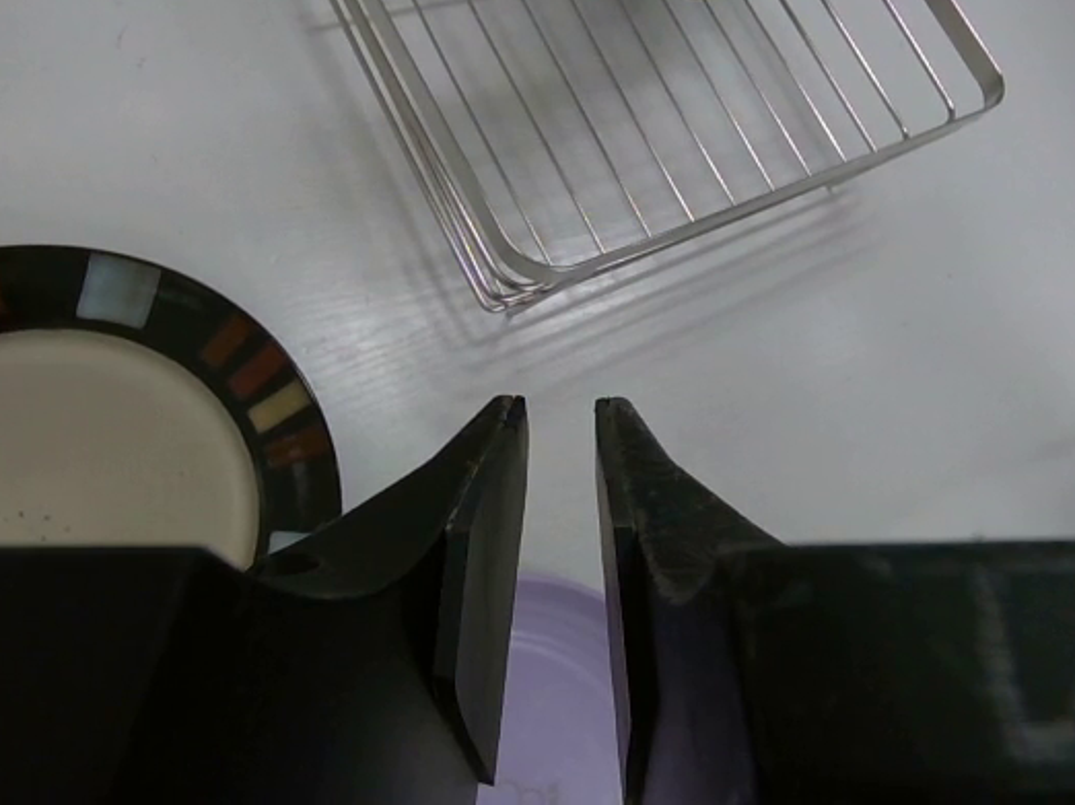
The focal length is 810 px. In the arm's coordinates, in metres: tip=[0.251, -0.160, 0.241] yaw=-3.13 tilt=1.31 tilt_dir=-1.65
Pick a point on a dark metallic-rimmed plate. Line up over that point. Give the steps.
Dark metallic-rimmed plate: pixel (13, 289)
Going straight down, the gripper lands at: (406, 557)
Offset right in the image: about -0.165 m
Offset up in the image: about 0.093 m
Image right, in the arm's axes = (cos(yaw), sin(yaw)) = (cos(-3.13), sin(-3.13)) = (-1.000, -0.012)
Image up, in the arm's axes = (-sin(yaw), cos(yaw)) = (0.012, -1.000)
Move = offset right * image right + offset up * image up = -0.165 * (-1.000, -0.012) + 0.093 * (0.012, -1.000) = (0.166, -0.091) m
Goal = tip + move = (0.251, -0.160) + (0.166, -0.091) = (0.417, -0.251) m
Length of the move = sqrt(0.166^2 + (-0.091)^2) = 0.189 m
Lined up to begin with (within 0.02 m)? 0.189 >= 0.02, so no
